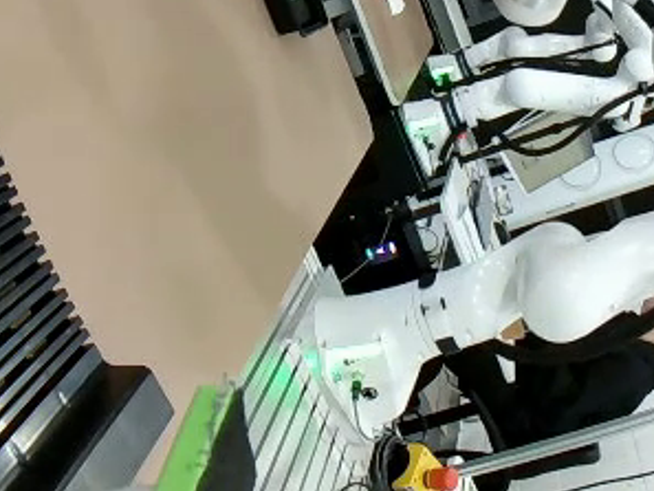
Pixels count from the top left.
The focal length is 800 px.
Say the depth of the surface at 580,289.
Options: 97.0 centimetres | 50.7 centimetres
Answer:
97.0 centimetres
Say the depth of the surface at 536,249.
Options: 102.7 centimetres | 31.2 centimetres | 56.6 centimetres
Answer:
102.7 centimetres
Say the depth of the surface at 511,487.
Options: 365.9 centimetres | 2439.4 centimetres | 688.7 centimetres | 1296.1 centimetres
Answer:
365.9 centimetres
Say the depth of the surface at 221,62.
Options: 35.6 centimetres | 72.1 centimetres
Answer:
72.1 centimetres
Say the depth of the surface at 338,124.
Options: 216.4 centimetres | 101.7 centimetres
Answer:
101.7 centimetres
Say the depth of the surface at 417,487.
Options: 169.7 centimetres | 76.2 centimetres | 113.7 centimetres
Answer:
113.7 centimetres
